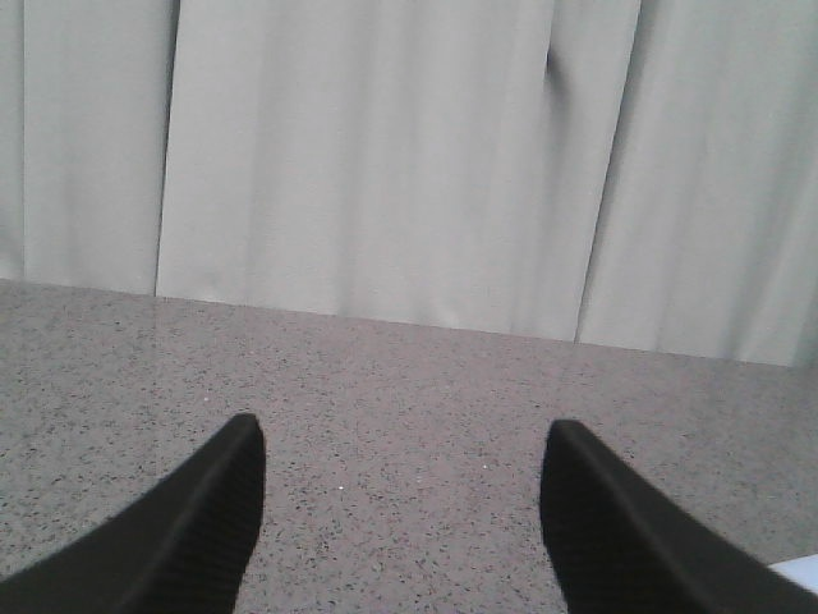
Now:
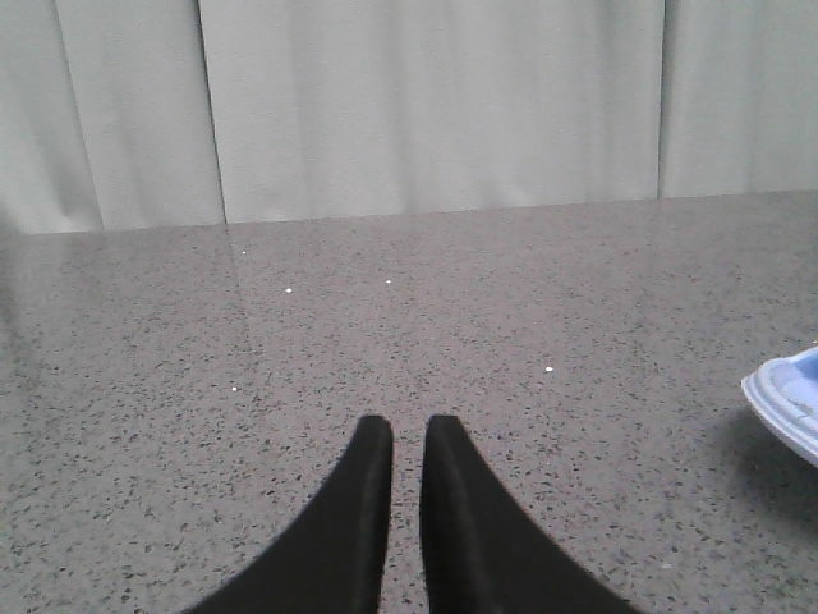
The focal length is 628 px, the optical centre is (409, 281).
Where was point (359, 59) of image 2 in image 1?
[321, 166]
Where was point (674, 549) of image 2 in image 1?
out of view
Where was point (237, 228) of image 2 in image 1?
[165, 304]
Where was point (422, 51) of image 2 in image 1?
[381, 169]
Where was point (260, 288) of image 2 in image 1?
[177, 390]
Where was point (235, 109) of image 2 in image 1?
[188, 189]
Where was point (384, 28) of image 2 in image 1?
[349, 143]
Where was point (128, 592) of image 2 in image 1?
out of view
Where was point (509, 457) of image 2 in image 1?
out of view
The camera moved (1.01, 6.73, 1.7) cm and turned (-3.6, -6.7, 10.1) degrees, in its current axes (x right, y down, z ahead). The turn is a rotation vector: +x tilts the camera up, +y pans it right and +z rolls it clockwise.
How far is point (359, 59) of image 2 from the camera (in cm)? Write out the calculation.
In image 1: (321, 166)
Lens distortion: small
Corrected for the turn = (321, 166) rotated by (3.6, 6.7, -10.1) degrees = (372, 137)
Parallax in y = 137 - 59 = 78 px
Pixels from centre = 137 - 281 = -144 px
Depth = (focal length * move down - pixels from centre * move ahead) / parallax = (628 * 6.73 - (-144) * 1.7) / 78 = (4226.44 - (-244.8)) / 78 = 4471.24 / 78 = 57.3 cm
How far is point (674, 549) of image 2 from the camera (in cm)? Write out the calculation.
In image 1: out of view, so can't triangulate
Depth by eye ~ 21.7 cm
